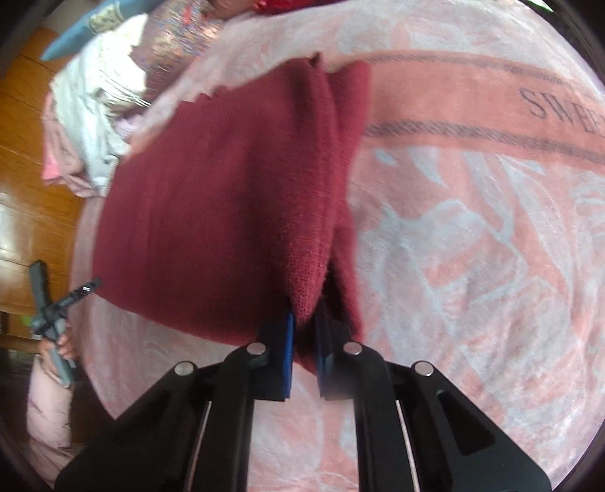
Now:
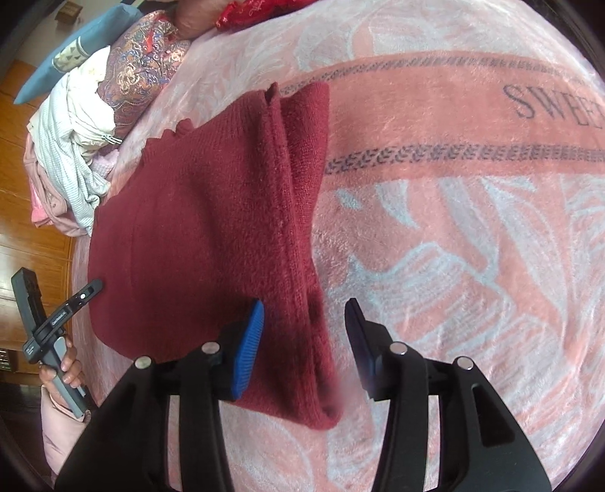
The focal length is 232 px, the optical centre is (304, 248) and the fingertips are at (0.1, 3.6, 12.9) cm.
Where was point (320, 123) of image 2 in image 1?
[362, 92]
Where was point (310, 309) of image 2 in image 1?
[344, 245]
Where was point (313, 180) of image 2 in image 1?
[354, 138]
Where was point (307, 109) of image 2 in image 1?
[351, 79]
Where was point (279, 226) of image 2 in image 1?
[322, 172]
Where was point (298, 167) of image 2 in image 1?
[341, 126]
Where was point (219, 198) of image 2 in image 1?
[256, 154]
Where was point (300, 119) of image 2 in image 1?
[344, 86]
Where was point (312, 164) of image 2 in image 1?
[354, 124]
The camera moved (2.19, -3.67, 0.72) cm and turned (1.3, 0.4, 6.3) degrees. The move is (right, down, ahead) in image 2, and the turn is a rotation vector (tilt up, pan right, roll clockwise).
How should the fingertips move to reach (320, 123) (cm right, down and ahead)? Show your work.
Same point in image 1: (362, 92)
Lens distortion: too large to triangulate
Estimated depth ≈ 14.8 cm
Right of the camera ≈ 1.1 cm
Down from the camera ≈ -8.9 cm
Offset = (right, down, depth) - fingertips = (1.1, -8.9, 14.8) - (0.1, 3.6, 12.9) = (1.0, -12.5, 1.9) cm
Between the fingers? no
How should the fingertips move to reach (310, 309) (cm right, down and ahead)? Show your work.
Same point in image 1: (344, 245)
Lens distortion: small
With the camera's turn undone = (344, 245) rotated by (-1.3, -0.4, -6.3) degrees = (342, 246)
Parallax in y = 246 - 309 = -63 px
Pixels from centre = 246 - 248 = -2 px
Depth = (focal length * move down - pixels from centre * move ahead) / parallax = (232 * (-3.67) - (-2) * 0.72) / (-63) = (-851.44 - (-1.44)) / (-63) = -850 / (-63) = 13.5 cm
Right of the camera ≈ 0.4 cm
Down from the camera ≈ 3.7 cm
Offset = (right, down, depth) - fingertips = (0.4, 3.7, 13.5) - (0.1, 3.6, 12.9) = (0.3, 0.1, 0.6) cm
Between the fingers? maybe
